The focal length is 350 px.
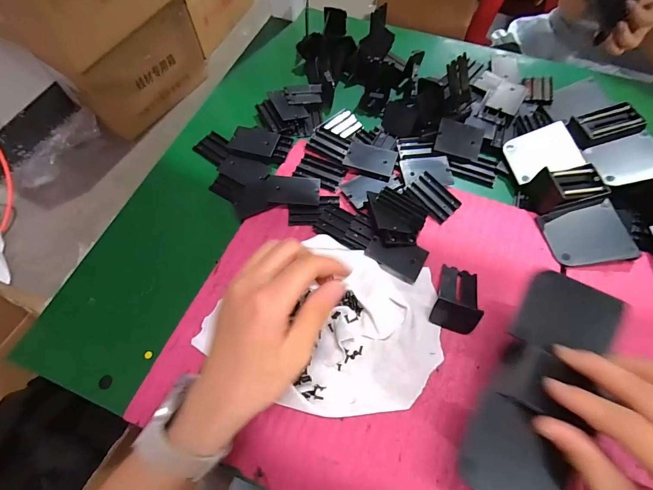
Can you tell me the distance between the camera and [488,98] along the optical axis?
1.386 feet

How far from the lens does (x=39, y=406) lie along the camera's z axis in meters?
0.932

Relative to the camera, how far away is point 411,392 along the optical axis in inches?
11.54

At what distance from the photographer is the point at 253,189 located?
0.382 m

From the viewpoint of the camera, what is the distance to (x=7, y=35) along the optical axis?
1.009 m

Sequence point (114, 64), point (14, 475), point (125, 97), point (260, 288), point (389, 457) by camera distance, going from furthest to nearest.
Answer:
point (125, 97)
point (114, 64)
point (14, 475)
point (389, 457)
point (260, 288)

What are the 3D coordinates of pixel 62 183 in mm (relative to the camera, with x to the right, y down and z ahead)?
(-1019, -237, 1336)

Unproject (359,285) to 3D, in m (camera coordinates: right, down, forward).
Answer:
(0.031, 0.038, 0.322)

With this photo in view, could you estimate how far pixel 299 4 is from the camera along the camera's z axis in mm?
1754

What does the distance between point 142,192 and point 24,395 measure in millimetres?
909

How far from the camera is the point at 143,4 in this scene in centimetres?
107.3

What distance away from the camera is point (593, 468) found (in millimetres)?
198

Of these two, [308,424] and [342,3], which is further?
[342,3]

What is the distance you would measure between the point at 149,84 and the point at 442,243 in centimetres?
143.7

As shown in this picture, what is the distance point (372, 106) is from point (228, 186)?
0.695ft

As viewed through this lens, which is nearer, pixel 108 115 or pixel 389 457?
pixel 389 457

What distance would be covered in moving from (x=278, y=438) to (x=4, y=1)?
1245mm

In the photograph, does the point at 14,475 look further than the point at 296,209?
Yes

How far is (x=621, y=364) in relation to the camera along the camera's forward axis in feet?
0.697

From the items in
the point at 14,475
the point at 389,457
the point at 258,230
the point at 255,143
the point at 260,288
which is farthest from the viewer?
the point at 14,475

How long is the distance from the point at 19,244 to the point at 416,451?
4.985 ft

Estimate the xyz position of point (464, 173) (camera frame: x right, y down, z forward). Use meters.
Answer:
(0.157, -0.081, 0.393)

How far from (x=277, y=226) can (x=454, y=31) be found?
1.285 metres
